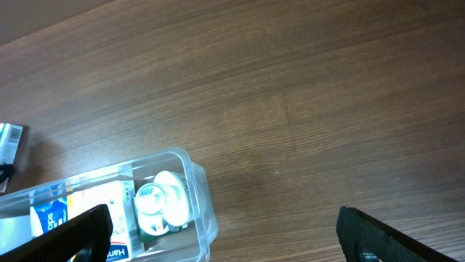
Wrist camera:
The axial distance from the jaws to the boxy white pack at pixel 113,193 is 18.5 cm.
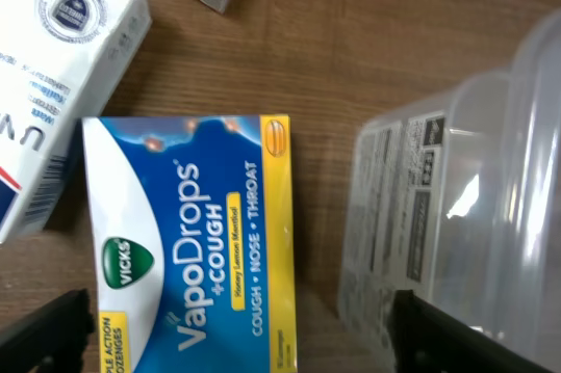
The axial distance from the jaws to the boxy white pack at pixel 18,62 is 4.7 cm.
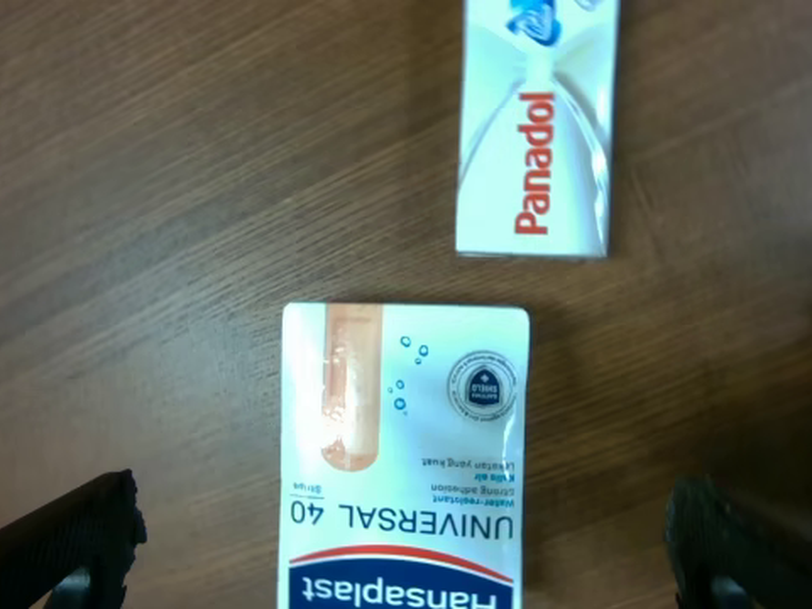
The axial distance from the jaws to the boxy white pack at pixel 401,373 is 7.8 cm.
